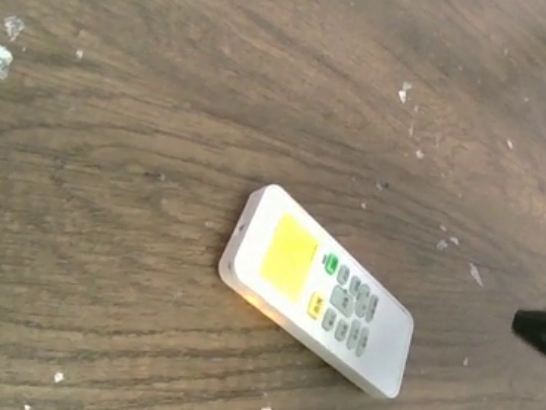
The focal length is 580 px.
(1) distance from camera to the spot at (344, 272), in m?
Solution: 0.299 meters
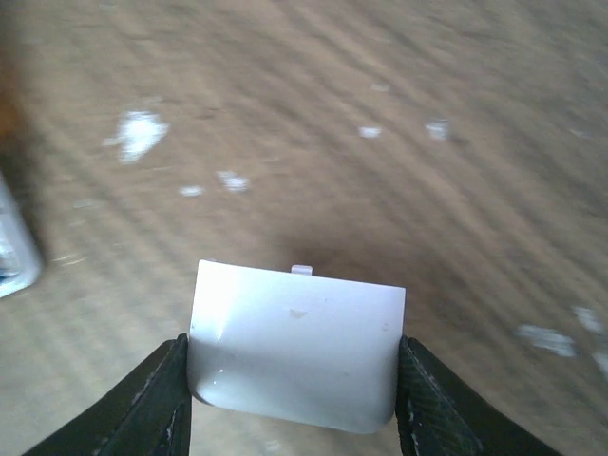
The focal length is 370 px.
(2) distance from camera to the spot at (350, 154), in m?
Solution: 0.133 meters
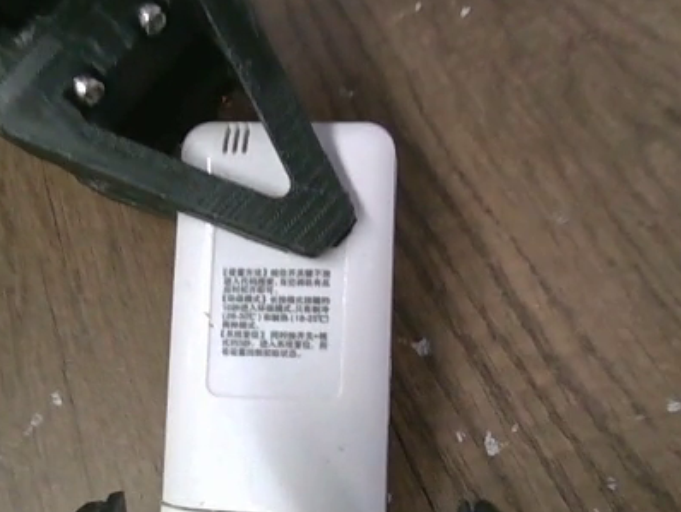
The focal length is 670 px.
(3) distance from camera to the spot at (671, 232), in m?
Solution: 0.197 meters
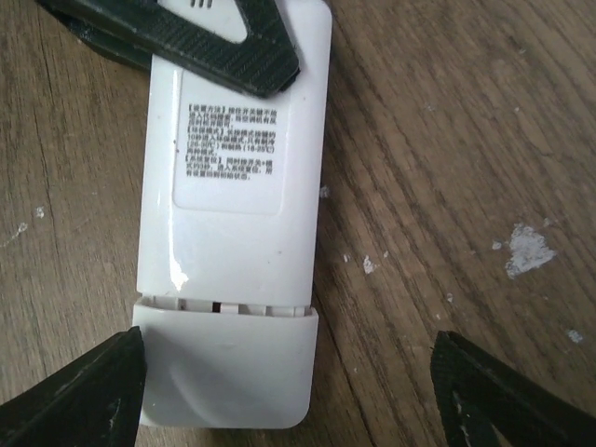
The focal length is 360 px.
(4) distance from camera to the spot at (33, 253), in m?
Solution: 0.135 meters
